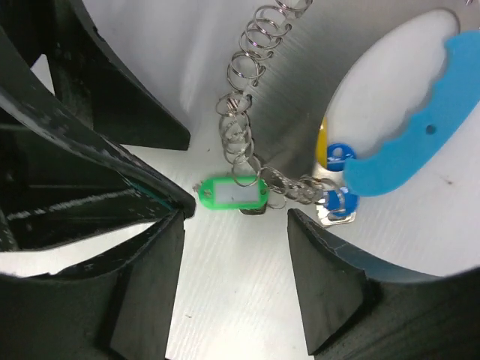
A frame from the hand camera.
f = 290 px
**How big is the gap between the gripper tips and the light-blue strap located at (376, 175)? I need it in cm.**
9.6cm.

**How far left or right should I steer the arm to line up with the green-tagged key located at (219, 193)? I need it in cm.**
1.2cm to the left.

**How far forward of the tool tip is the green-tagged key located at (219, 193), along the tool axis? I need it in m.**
0.040m.

